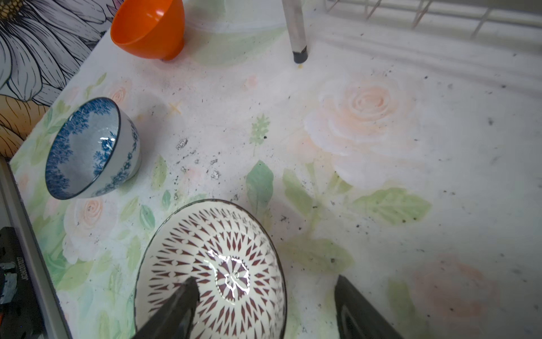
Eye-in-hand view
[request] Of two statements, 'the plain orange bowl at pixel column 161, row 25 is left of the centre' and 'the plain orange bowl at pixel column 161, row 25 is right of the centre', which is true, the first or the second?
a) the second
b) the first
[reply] b
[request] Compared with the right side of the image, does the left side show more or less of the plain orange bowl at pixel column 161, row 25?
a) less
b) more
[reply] b
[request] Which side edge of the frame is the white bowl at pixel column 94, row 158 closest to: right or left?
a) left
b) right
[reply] a
